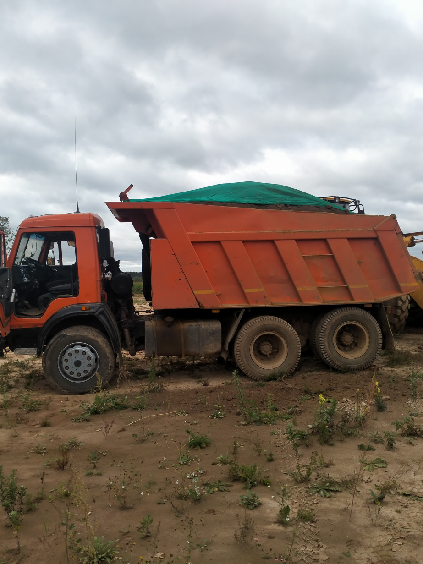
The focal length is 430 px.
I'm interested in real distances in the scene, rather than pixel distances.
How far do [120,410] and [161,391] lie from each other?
92cm

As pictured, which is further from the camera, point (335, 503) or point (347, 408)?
point (347, 408)

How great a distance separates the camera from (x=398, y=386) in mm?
6401

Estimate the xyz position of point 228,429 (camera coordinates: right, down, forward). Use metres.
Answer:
(0.20, 1.70, 4.94)

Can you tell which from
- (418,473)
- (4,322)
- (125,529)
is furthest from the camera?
(4,322)

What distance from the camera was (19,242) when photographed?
6577 millimetres

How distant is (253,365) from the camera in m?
7.04

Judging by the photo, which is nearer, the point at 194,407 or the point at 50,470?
the point at 50,470

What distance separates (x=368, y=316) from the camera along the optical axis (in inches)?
286

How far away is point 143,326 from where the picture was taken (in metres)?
7.13

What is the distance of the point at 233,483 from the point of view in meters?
3.69

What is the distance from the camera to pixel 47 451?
14.6 ft

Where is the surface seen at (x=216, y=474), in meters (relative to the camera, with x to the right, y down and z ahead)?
(0.05, 1.72, 3.84)

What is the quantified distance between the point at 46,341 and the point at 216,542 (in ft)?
15.5

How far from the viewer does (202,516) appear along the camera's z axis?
10.5 ft

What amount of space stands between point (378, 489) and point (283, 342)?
12.1ft

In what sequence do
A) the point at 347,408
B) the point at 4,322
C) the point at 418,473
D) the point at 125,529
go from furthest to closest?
the point at 4,322 → the point at 347,408 → the point at 418,473 → the point at 125,529

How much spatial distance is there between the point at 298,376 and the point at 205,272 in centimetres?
235

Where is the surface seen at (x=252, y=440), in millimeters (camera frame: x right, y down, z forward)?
(437, 1693, 4583)

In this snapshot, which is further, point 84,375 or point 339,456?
point 84,375

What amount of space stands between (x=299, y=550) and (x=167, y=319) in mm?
4389

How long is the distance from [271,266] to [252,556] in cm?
472

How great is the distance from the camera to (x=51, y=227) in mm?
6614
